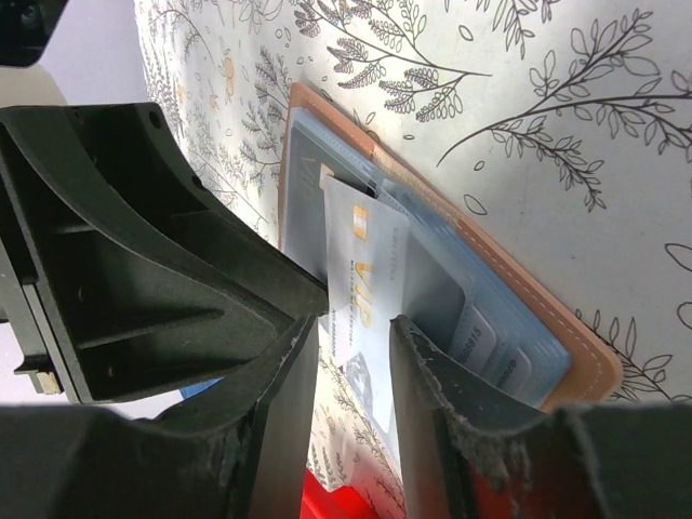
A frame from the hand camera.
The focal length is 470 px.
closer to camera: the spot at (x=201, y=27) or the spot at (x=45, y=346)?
Checking the spot at (x=201, y=27) against the spot at (x=45, y=346), the one with less depth is the spot at (x=45, y=346).
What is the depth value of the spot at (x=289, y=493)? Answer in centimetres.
The range from the camera to the spot at (x=289, y=493) is 9.0 cm.
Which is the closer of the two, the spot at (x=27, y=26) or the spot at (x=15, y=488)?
The nearer to the camera, of the spot at (x=27, y=26) and the spot at (x=15, y=488), is the spot at (x=15, y=488).
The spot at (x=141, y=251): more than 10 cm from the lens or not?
Yes.
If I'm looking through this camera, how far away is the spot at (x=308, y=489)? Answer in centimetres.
From the lens, the spot at (x=308, y=489) is about 22.8 cm away.
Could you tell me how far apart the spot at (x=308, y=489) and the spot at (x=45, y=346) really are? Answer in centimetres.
The spot at (x=45, y=346) lies at a distance from the spot at (x=308, y=489) of about 13.6 cm.
